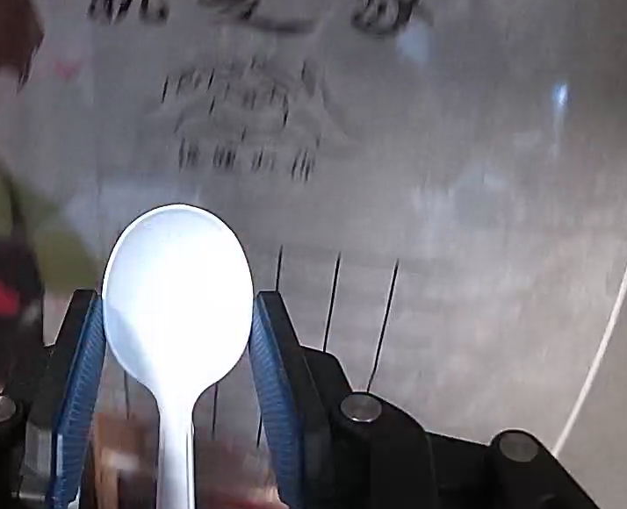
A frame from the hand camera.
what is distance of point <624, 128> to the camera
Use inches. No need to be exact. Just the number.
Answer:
13
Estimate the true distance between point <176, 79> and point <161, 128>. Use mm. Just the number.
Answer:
36
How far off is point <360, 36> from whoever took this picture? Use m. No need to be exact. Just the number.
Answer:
0.31
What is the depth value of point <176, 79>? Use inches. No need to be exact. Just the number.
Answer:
13
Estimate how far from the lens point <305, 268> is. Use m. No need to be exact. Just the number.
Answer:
0.38
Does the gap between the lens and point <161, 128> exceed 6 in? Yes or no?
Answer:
yes
